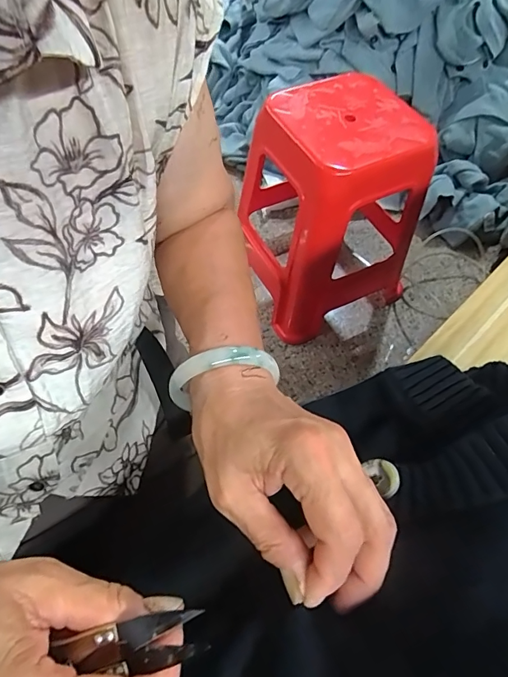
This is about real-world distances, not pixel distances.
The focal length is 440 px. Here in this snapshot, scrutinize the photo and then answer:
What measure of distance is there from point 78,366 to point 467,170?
150.1 cm

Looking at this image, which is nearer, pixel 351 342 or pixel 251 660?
pixel 251 660

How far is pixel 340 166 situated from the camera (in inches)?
34.28

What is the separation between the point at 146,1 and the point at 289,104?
2.777 ft

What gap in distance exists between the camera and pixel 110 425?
37.8 cm

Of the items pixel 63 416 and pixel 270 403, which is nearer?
pixel 270 403

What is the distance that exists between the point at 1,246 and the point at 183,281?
0.13 meters

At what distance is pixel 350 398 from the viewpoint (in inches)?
12.97

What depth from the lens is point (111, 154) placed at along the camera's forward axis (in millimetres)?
223

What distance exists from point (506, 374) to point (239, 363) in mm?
183

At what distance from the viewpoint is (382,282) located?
1287 millimetres

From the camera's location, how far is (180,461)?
447 mm

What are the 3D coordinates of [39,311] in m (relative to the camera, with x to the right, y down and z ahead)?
(-0.115, -0.014, 0.237)

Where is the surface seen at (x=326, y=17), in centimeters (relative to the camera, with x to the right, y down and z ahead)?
(22.1, -98.8, 136.0)

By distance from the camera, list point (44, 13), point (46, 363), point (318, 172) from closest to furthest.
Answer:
point (44, 13) < point (46, 363) < point (318, 172)

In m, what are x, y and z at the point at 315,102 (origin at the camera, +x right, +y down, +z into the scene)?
(0.135, -0.516, 0.967)

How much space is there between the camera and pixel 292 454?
203 millimetres

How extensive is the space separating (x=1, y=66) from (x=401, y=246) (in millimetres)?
1191

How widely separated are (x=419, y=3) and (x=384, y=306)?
884 millimetres

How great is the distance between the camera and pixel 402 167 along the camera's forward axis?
3.147 ft

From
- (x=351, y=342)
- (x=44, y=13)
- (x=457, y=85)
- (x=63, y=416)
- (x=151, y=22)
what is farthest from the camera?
(x=457, y=85)

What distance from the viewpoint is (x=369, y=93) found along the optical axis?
98.5cm

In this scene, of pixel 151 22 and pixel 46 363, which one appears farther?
pixel 46 363
